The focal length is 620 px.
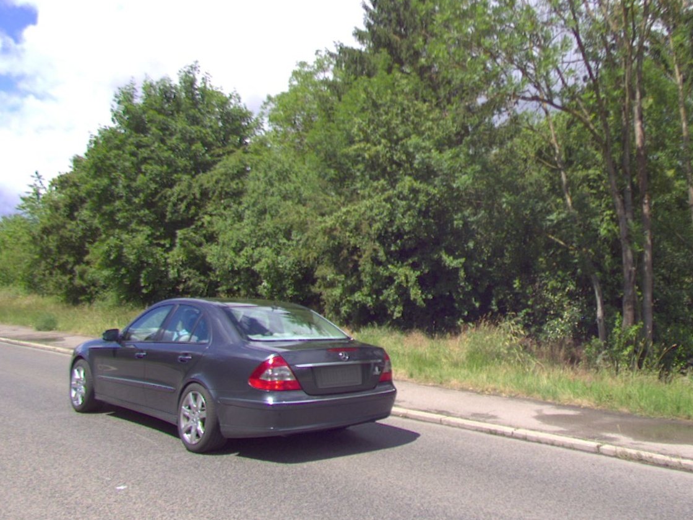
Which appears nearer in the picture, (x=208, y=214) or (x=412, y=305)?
(x=412, y=305)

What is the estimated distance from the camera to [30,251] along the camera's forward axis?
3841 cm

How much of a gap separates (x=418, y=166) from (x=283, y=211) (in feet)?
22.5

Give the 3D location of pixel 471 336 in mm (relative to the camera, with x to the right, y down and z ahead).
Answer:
(2726, 1626, 13208)

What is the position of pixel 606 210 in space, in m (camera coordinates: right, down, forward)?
(6.58, -1.23, 14.99)

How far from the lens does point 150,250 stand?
24.9 metres

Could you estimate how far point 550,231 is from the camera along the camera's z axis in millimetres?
15275

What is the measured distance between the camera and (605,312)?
14594 mm

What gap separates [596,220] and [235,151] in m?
15.8

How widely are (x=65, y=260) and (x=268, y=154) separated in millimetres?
12755

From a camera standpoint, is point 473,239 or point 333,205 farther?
point 333,205

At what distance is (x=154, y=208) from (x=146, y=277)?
2646 millimetres

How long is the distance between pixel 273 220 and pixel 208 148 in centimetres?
646

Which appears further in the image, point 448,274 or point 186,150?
point 186,150

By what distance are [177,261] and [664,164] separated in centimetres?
1743

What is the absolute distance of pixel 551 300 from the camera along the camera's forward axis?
50.1 ft

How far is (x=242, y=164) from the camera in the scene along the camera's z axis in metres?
26.1

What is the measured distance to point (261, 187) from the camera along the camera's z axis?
23496 millimetres

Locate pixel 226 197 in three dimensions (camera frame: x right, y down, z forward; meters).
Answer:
(-4.59, -2.35, 24.98)

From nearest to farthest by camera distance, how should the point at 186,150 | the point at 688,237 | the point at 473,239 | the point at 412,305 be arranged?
the point at 412,305
the point at 473,239
the point at 688,237
the point at 186,150

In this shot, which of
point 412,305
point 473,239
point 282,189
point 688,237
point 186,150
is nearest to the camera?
point 412,305

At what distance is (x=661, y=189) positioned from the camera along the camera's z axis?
15.0m

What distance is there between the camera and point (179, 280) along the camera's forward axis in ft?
81.0
